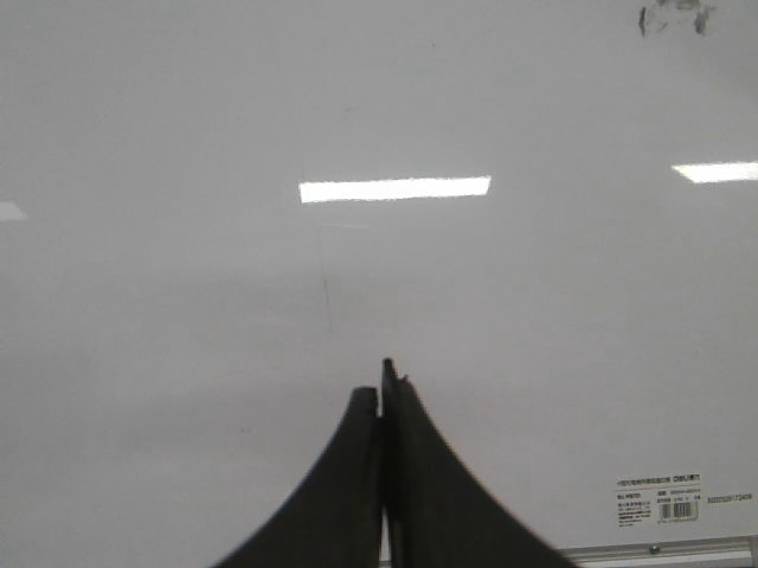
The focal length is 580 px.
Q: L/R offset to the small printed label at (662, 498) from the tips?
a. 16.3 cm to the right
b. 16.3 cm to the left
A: a.
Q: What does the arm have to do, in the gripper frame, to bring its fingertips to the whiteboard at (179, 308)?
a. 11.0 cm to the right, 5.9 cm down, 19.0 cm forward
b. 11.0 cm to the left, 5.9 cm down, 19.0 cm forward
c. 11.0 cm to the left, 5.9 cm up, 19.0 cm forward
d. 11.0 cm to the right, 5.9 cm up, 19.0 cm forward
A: b.
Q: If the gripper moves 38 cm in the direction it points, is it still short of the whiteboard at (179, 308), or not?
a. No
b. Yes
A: a.
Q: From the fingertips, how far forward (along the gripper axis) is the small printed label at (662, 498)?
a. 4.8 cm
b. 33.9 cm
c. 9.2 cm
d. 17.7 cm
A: d.
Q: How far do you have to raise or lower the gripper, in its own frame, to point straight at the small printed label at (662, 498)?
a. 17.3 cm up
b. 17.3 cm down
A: b.
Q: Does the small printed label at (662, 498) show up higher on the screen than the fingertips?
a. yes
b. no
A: b.
